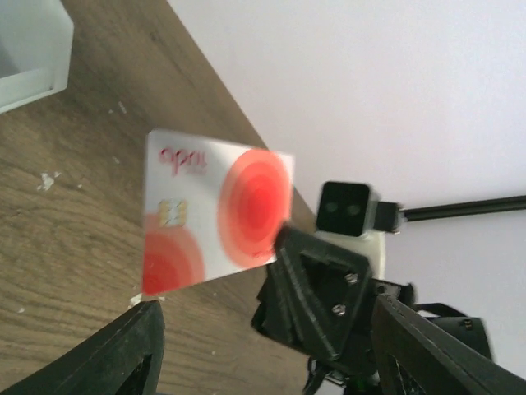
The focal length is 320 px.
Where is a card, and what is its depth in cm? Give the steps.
Position in the image: (218, 197)
Edge pixels: (215, 277), (220, 141)
Apparent span = sqrt((220 - 215)^2 + (277 - 141)^2) = 136 px
Physical span ≈ 5.3 cm
Distance from the camera = focal length * physical span / apparent span = 320 * 5.3 / 136 = 12.5 cm
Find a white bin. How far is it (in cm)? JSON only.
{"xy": [35, 26], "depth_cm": 26.3}
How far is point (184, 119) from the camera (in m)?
0.510
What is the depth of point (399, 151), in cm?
76.0
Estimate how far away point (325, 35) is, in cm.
54.1
